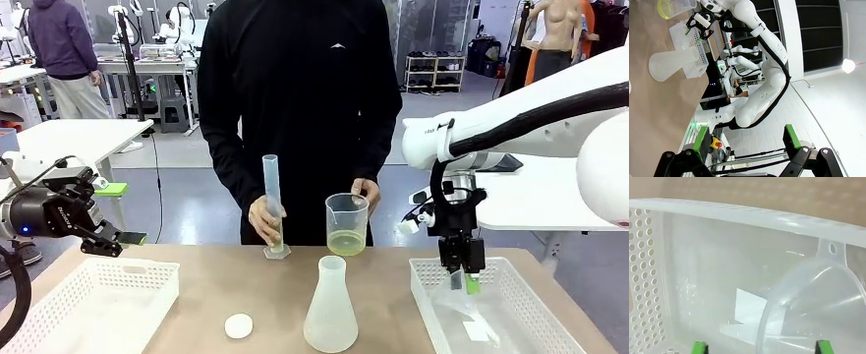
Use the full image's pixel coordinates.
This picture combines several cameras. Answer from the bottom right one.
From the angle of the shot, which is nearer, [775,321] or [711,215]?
[711,215]

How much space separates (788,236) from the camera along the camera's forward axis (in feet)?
0.63

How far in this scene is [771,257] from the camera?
0.20 metres

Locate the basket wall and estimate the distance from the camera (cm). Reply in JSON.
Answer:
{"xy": [634, 279], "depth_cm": 26.1}

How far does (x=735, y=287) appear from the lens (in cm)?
23.7

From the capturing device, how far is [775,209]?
191 mm

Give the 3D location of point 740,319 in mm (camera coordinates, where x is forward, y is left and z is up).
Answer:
(246, 7, -54)

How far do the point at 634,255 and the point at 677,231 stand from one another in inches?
2.14

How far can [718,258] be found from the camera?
0.24 metres

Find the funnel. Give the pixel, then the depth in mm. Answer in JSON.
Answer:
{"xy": [820, 320], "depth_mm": 195}

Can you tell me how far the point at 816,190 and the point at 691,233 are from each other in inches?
5.27

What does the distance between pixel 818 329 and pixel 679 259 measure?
0.16 metres

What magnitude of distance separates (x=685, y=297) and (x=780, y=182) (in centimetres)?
17.1

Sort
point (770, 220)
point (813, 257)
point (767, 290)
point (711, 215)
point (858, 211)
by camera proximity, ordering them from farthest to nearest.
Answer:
point (767, 290) → point (813, 257) → point (858, 211) → point (711, 215) → point (770, 220)

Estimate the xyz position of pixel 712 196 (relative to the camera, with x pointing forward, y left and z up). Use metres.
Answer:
(0.222, 0.032, 0.063)

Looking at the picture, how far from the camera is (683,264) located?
0.27 meters

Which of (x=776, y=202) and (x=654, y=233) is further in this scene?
(x=654, y=233)

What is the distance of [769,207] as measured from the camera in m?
0.19

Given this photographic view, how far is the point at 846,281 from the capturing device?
0.17 m
